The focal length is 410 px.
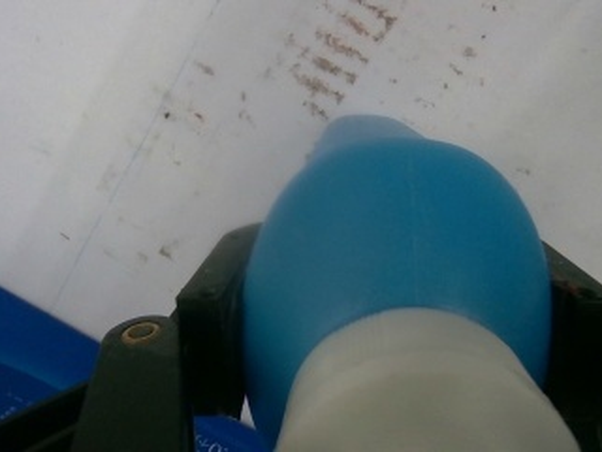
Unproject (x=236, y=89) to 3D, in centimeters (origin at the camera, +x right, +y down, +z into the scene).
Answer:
(-3.2, -6.8, 20.7)

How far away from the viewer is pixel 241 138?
0.213m

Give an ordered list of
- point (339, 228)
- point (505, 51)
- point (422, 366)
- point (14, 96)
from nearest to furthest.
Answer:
point (422, 366), point (339, 228), point (505, 51), point (14, 96)

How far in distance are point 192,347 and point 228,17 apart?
174 mm

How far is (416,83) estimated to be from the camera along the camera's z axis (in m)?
0.197

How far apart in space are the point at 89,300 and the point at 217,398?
196 mm

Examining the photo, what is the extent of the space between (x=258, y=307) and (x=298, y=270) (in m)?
0.011

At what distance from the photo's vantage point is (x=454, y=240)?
7.0 cm

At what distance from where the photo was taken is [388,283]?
0.066m

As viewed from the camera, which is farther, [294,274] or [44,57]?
[44,57]

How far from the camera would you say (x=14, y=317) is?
0.768ft

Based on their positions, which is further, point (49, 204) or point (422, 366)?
point (49, 204)

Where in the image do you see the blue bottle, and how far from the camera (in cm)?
(397, 234), 7.0 cm

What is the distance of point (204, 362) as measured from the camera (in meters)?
0.076

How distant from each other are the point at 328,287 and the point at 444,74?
0.540ft

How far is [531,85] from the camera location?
19.1 centimetres

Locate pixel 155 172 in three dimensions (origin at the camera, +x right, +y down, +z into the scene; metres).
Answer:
(-0.076, -0.028, 0.221)

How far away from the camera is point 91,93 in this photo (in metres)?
0.214
